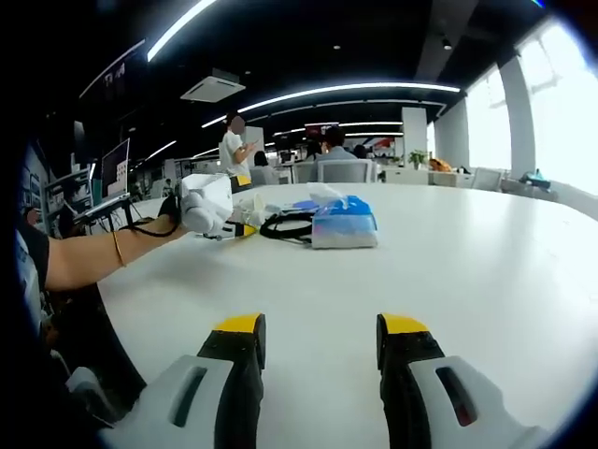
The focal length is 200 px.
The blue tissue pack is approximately 0.10 metres in width.
